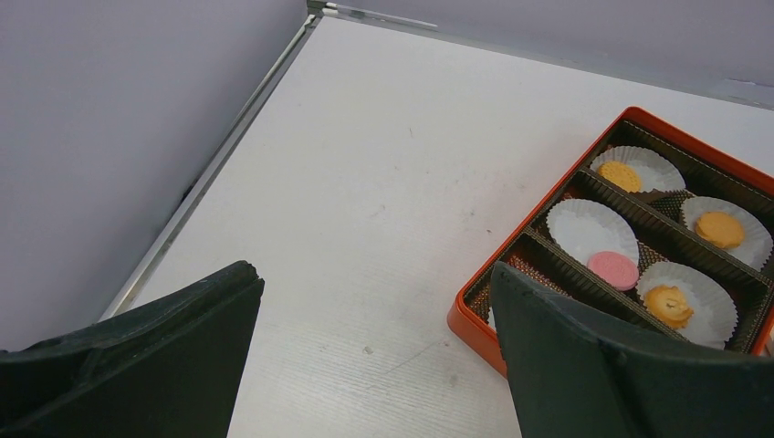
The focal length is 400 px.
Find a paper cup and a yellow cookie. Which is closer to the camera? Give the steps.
Paper cup: pixel (707, 330), depth ~ 35.5 cm
Yellow cookie: pixel (616, 172), depth ~ 43.9 cm
Comparison: 35.5 < 43.9
Closer to the camera: paper cup
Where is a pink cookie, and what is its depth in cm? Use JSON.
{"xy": [611, 265], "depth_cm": 38.3}
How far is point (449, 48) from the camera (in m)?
0.577
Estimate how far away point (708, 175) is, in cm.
41.8
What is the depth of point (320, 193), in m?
0.442
